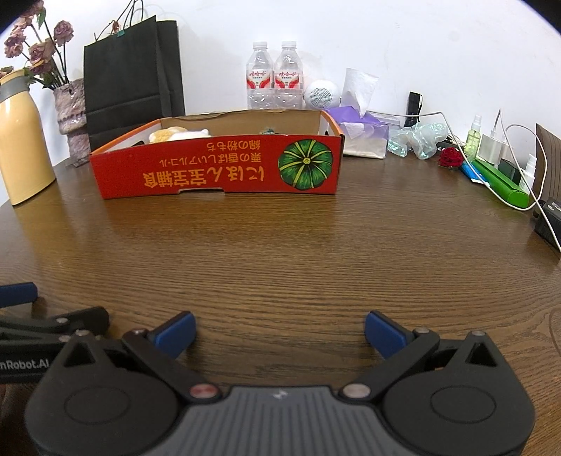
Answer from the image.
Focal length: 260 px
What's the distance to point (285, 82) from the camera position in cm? 46.6
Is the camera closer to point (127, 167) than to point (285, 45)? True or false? True
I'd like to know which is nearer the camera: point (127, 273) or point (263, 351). point (263, 351)
